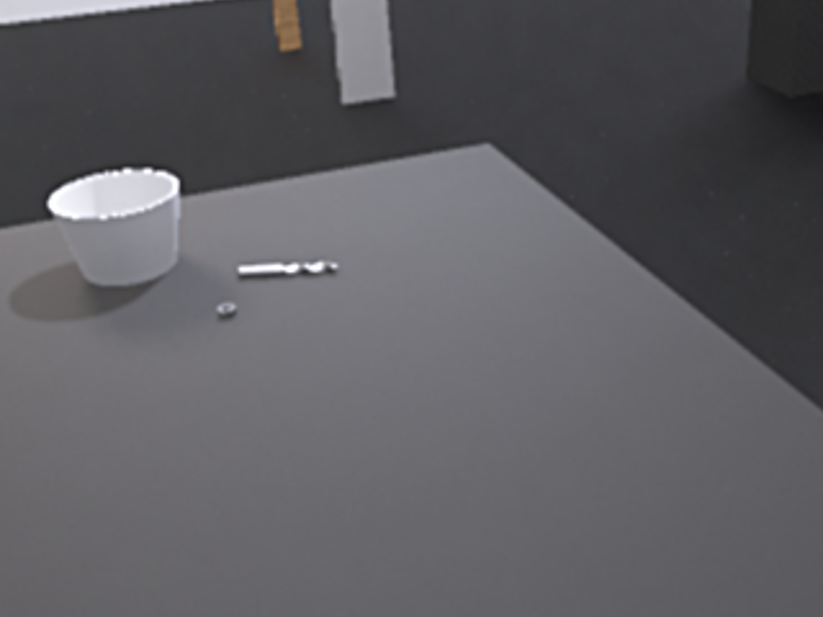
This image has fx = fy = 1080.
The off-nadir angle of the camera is 62°.
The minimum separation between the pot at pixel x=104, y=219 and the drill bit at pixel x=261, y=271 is 67 mm.
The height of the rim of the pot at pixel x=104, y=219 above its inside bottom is 64 mm.
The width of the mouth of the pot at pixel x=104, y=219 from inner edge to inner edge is 106 mm.
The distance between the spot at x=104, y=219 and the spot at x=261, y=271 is 137 mm.
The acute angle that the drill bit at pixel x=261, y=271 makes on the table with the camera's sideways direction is 1°.
